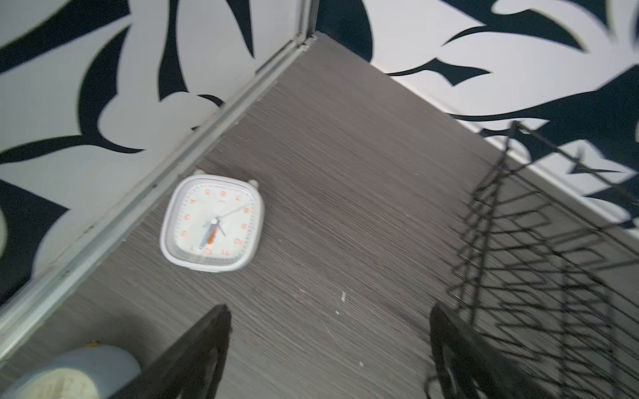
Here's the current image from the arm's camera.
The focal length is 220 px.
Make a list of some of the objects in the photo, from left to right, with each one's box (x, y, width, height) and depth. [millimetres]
light blue round object: [2, 345, 138, 54], 171 mm
white alarm clock: [160, 174, 104, 98], 236 mm

